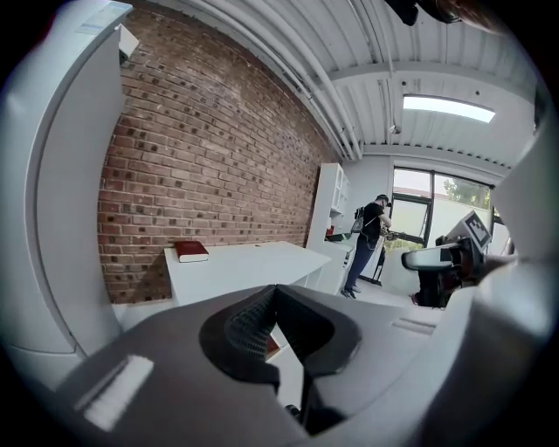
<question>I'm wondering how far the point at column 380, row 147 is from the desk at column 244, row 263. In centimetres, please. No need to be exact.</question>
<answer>352cm</answer>
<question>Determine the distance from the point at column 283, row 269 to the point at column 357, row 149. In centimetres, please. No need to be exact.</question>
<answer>269cm</answer>
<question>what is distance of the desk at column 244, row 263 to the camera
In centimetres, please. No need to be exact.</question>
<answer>78cm</answer>
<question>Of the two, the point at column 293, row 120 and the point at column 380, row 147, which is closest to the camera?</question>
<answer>the point at column 293, row 120</answer>
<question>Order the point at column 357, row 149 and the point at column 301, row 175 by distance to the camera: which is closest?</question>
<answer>the point at column 301, row 175</answer>
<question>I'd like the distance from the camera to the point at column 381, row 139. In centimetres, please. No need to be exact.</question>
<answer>211cm</answer>
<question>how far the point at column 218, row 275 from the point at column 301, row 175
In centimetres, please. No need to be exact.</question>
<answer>148cm</answer>
